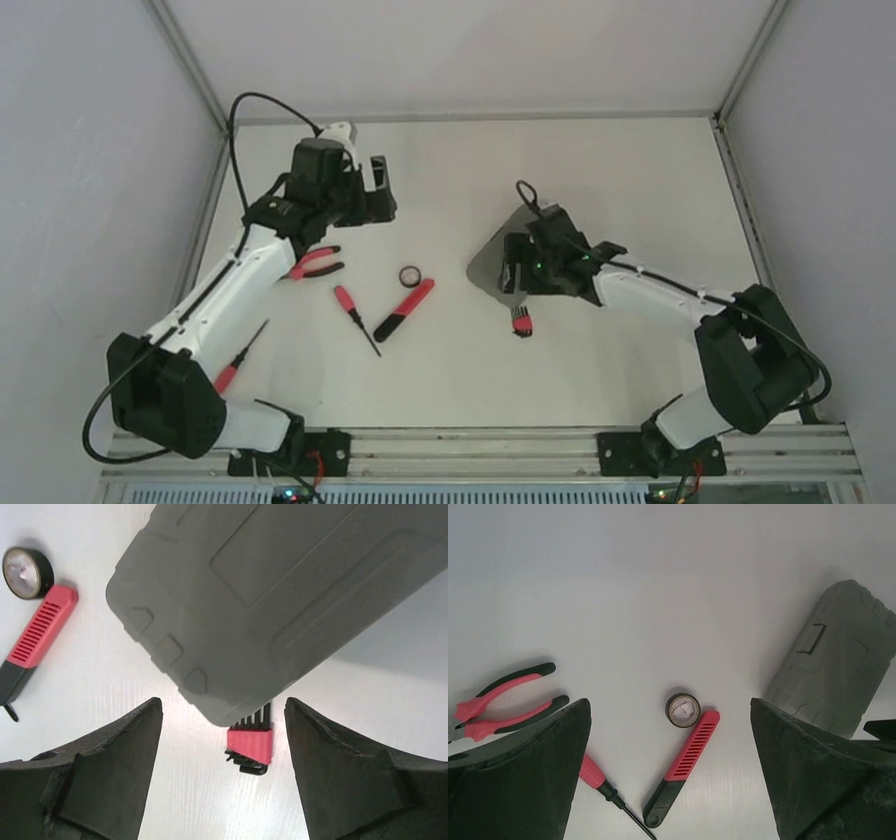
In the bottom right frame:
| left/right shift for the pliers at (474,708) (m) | left: 0.202 |
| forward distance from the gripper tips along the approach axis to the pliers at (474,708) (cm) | 6.8 |
